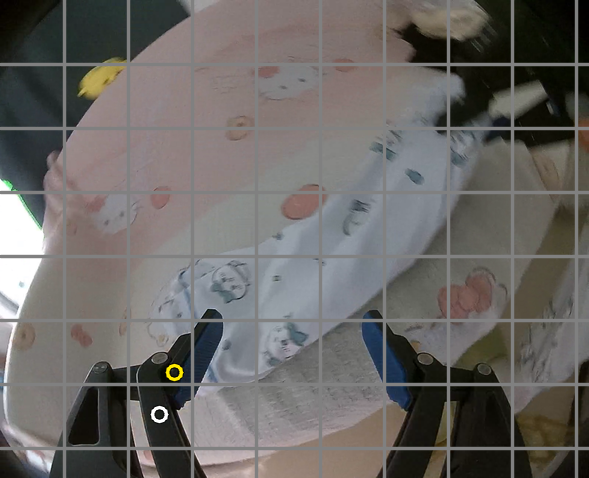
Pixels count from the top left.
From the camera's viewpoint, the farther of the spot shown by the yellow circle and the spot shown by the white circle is the spot shown by the yellow circle.
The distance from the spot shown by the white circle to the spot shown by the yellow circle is one inch.
